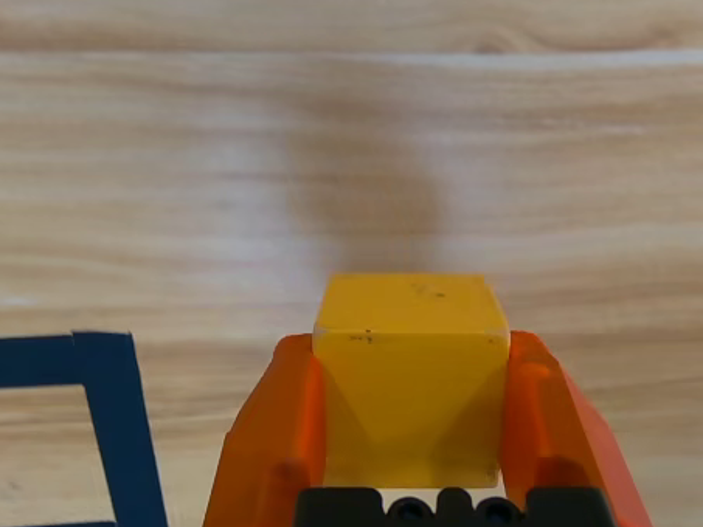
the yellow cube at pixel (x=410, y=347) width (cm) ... 4
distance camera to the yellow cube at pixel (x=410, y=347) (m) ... 0.13
